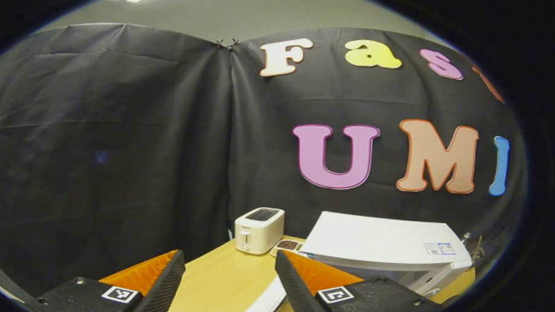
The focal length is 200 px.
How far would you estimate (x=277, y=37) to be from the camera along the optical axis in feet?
2.769

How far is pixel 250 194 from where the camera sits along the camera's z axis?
87.3 centimetres

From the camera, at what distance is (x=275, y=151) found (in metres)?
0.846

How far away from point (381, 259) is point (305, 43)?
3.149ft

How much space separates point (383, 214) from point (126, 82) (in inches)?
42.51

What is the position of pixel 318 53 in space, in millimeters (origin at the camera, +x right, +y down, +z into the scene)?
(211, -522, 773)

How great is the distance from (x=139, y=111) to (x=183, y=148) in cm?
24.7

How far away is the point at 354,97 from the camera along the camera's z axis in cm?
71.8

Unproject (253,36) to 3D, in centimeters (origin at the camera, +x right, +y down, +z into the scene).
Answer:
(-8.1, -77.8, 92.4)

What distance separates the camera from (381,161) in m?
0.657

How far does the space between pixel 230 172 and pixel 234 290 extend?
0.609 metres

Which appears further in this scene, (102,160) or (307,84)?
(307,84)

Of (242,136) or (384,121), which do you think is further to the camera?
(242,136)

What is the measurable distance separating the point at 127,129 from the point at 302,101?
679 mm

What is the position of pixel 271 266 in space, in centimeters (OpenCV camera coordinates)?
(-0.1, 41.4, 56.7)

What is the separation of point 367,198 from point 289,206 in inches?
12.91

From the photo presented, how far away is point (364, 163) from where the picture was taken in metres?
0.686

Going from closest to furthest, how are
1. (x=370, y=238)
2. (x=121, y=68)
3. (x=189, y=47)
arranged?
(x=370, y=238)
(x=121, y=68)
(x=189, y=47)

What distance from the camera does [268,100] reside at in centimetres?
86.3

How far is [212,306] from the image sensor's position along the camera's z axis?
32.9 cm

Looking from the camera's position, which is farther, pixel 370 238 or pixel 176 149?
pixel 176 149

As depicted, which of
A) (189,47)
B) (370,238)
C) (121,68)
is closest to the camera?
(370,238)

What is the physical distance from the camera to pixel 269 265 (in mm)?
569
